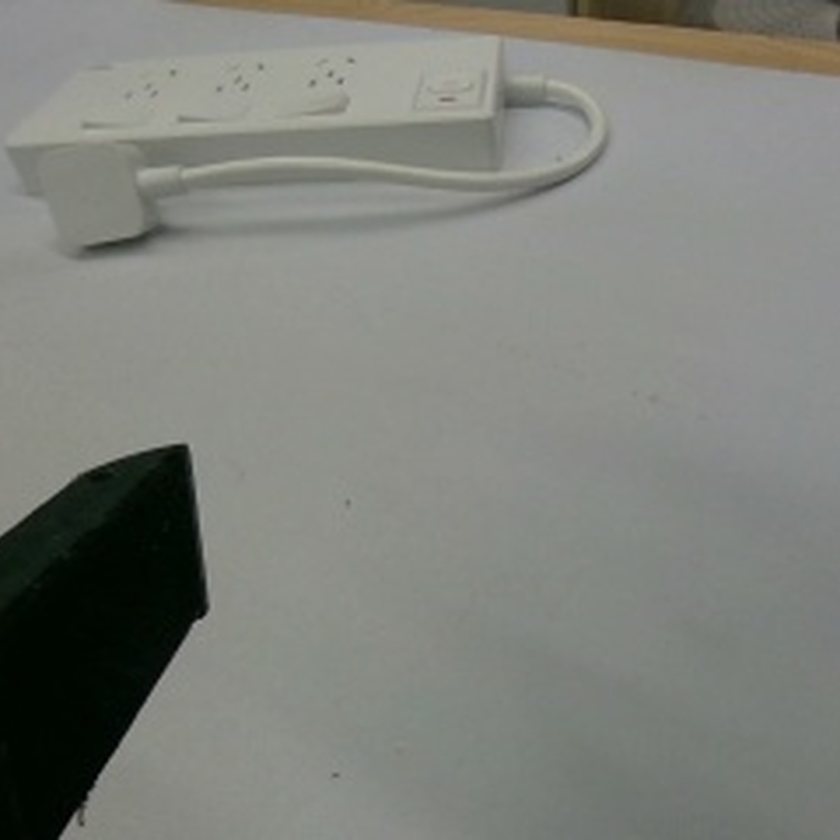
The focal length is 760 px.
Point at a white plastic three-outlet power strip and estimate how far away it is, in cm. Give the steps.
Location: (355, 113)
Opposite edges: (14, 166), (583, 92)
Apparent size = √((583 − 14)² + (166 − 92)²) = 574 px
True size ≈ 25.3 cm
Distance from the camera = focal length × true size ÷ apparent size = 760 × 25.3 ÷ 574 = 33.5 cm
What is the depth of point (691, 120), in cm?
33.4
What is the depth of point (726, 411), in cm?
21.0
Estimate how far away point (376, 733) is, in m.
0.156
